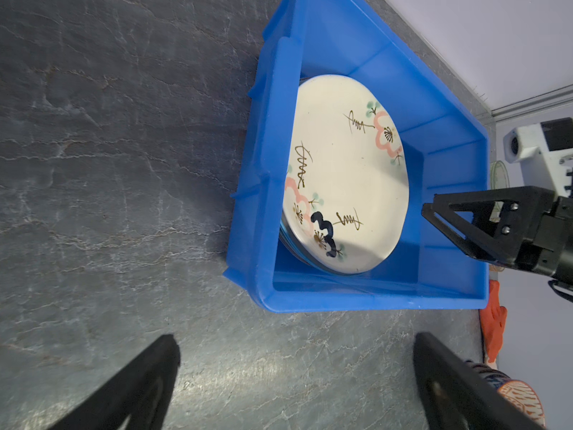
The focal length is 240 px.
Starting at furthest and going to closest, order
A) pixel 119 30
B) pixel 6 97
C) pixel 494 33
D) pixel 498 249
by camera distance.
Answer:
pixel 494 33 > pixel 498 249 > pixel 119 30 > pixel 6 97

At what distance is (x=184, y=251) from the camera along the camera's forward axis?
0.702 feet

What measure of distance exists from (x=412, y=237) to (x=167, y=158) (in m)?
0.372

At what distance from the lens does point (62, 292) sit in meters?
0.171

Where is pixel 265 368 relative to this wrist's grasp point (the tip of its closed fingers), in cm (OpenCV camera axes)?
(-2.2, 9.7, 15.6)

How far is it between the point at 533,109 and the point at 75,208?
1.002m

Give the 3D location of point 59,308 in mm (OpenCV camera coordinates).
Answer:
(-155, 59, 170)

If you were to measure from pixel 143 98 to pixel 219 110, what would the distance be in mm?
64

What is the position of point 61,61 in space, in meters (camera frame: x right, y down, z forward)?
(-0.160, -0.103, 0.174)

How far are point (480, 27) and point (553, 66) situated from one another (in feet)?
0.824

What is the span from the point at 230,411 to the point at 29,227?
21.1 cm

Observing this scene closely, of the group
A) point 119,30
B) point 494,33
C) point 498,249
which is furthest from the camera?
point 494,33

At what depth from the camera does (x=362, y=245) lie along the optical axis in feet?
0.909

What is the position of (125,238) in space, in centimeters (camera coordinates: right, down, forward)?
(-12.5, 1.7, 19.1)

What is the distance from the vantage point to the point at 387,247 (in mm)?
286

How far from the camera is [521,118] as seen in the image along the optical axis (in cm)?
68.0

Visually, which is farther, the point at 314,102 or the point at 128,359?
the point at 314,102

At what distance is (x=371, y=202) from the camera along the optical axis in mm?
295

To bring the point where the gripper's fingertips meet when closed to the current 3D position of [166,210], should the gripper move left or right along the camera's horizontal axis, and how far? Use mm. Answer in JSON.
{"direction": "left", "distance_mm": 102}

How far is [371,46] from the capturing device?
0.773 feet

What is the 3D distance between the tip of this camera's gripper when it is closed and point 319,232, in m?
0.159

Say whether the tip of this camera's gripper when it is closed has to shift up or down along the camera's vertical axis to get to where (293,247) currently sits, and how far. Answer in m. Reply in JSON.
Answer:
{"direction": "up", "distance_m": 0.021}

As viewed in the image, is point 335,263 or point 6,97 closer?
point 6,97

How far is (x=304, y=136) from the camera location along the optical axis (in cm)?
24.4

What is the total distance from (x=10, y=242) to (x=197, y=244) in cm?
11.5

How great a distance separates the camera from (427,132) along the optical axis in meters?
0.363

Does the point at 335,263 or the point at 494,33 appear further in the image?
the point at 494,33
